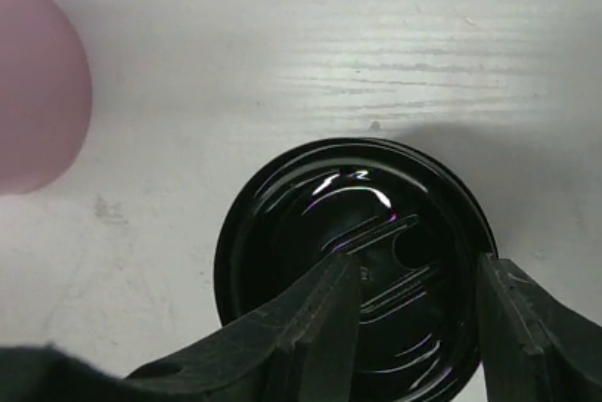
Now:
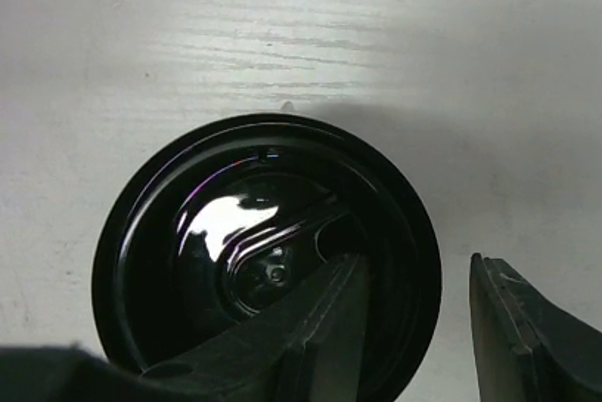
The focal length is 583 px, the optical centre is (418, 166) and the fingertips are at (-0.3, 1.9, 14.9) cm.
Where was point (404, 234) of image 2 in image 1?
[461, 241]
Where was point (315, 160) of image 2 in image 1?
[383, 175]
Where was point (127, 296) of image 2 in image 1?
[240, 291]
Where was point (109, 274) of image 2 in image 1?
[227, 273]
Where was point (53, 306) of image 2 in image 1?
[191, 301]
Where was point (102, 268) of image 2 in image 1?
[221, 269]
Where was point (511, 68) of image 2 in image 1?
[579, 80]
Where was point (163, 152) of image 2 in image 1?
[261, 172]
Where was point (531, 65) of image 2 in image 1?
[599, 76]
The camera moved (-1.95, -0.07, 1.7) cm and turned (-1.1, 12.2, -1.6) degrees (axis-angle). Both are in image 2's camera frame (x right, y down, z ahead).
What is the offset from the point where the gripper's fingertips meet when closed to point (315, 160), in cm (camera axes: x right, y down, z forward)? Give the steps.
Match in image 1: (383, 175)
Lens distortion: small
Without the rotation = (383, 175) rotated by (1.1, -12.2, 1.6) degrees = (255, 161)
Disparity in x = 255 - 315 = -60 px
Pixels from centre = 255 - 418 = -163 px
Depth = (focal length * move right - pixels from centre * move ahead) / disparity = (583 * (-1.95) - (-163) * 1.7) / (-60) = (-1136.85 - (-277.1)) / (-60) = -859.75 / (-60) = 14.3 cm
Right of the camera = (x - centre x) * depth / focal length = (315 - 418) * 14.3 / 583 = -2.5 cm
Down from the camera = (y - centre y) * depth / focal length = (160 - 166) * 14.3 / 583 = -0.1 cm
From the fingertips = (right, down, depth) - fingertips = (-2.5, -0.1, 14.3) - (-0.3, 1.9, 14.9) = (-2.2, -2.0, -0.6) cm
Between the fingers? maybe
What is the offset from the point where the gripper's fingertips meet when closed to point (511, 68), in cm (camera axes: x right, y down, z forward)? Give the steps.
Match in image 1: (579, 80)
Lens distortion: small
Without the rotation = (579, 80) rotated by (1.1, -12.2, 1.6) degrees = (454, 74)
Disparity in x = 454 - 511 = -57 px
Pixels from centre = 454 - 418 = 36 px
Depth = (focal length * move right - pixels from centre * move ahead) / disparity = (583 * (-1.95) - 36 * 1.7) / (-57) = (-1136.85 - 61.2) / (-57) = -1198.05 / (-57) = 21.0 cm
Right of the camera = (x - centre x) * depth / focal length = (511 - 418) * 21.0 / 583 = 3.3 cm
Down from the camera = (y - centre y) * depth / focal length = (68 - 166) * 21.0 / 583 = -3.5 cm
From the fingertips = (right, down, depth) - fingertips = (3.3, -3.5, 21.0) - (-0.3, 1.9, 14.9) = (3.6, -5.4, 6.1) cm
Between the fingers? no
